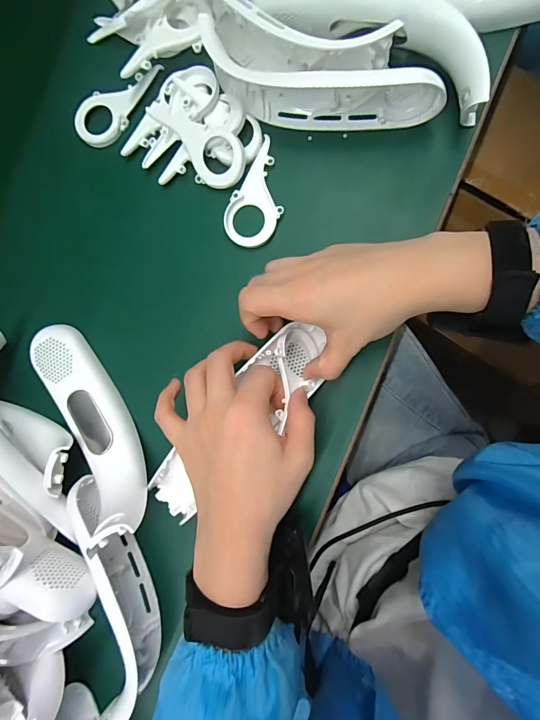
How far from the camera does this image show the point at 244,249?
12.97 inches

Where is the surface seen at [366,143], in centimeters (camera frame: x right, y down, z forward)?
(8.1, -18.1, 32.2)

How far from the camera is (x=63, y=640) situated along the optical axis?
33.1cm

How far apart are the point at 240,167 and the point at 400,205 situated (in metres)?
0.137

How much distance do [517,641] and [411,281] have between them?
198 millimetres

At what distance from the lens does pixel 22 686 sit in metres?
0.319

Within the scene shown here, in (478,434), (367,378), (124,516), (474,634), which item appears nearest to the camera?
(474,634)

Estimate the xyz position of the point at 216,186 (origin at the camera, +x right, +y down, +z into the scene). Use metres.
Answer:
(-0.046, -0.150, 0.331)

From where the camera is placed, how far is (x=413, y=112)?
303 millimetres

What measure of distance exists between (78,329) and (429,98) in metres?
0.349

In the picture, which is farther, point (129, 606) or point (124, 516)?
point (129, 606)

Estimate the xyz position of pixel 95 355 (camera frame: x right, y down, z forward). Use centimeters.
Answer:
(-16.0, -0.4, 35.1)

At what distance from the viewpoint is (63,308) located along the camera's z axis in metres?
0.362

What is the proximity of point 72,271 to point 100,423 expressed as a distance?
0.488 feet

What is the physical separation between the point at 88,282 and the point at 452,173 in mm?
331

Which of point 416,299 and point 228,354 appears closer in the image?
point 416,299

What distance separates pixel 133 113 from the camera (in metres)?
0.349

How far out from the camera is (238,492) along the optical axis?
0.235 m

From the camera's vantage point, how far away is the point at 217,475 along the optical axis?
24.3 centimetres

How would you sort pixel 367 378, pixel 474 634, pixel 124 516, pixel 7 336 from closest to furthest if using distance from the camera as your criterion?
1. pixel 474 634
2. pixel 124 516
3. pixel 367 378
4. pixel 7 336

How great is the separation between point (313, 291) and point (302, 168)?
140mm

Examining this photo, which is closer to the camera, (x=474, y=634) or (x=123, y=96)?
(x=474, y=634)

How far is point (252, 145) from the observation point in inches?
12.94
